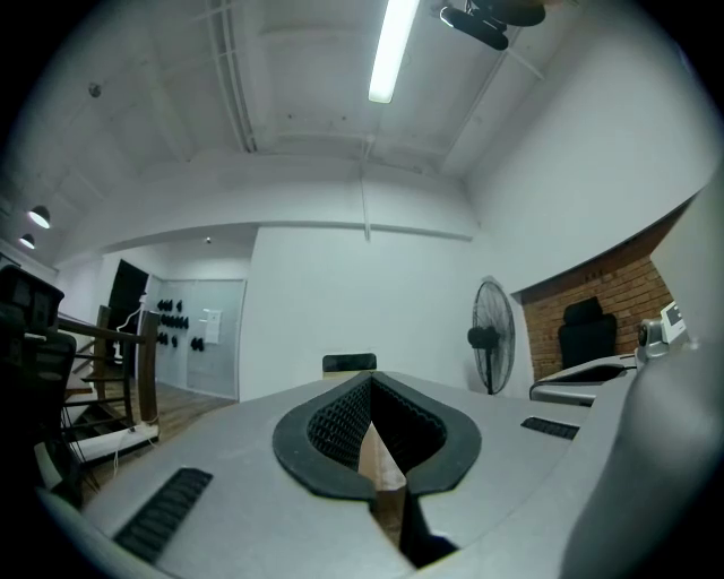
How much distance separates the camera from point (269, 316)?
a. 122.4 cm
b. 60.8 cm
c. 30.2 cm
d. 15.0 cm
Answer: a.
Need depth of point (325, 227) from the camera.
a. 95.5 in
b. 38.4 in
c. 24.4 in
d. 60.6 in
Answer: d.
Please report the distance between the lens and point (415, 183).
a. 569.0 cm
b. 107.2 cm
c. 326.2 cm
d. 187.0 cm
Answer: d.
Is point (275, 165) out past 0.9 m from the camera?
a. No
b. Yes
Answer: b.
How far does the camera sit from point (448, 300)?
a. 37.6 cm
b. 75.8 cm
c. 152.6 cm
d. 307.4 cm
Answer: c.
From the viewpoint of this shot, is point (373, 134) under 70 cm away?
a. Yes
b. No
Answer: b.
